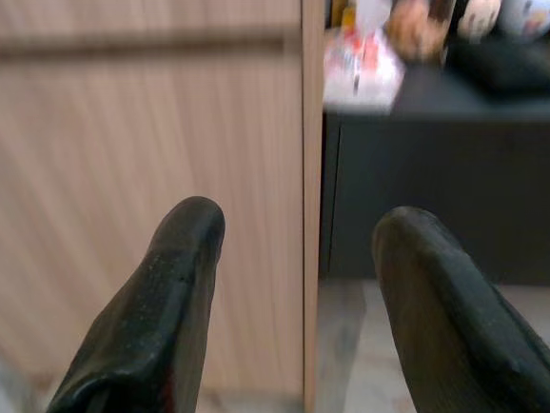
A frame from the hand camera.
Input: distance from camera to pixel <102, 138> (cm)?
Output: 37.9 cm or so.
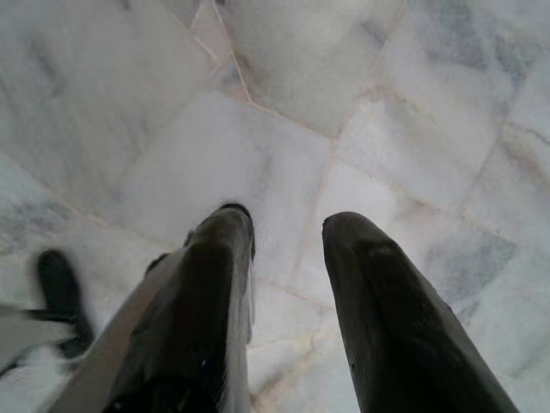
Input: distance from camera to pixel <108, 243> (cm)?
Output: 63.5 cm or so.
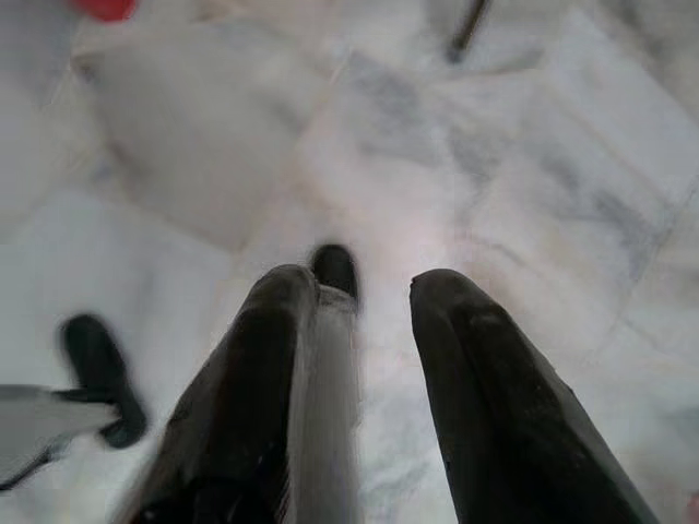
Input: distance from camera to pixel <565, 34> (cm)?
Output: 65.0 cm or so.
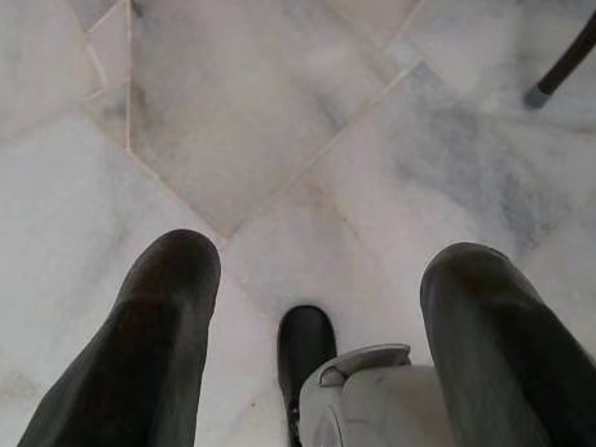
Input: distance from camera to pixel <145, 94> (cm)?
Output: 67.8 cm or so.
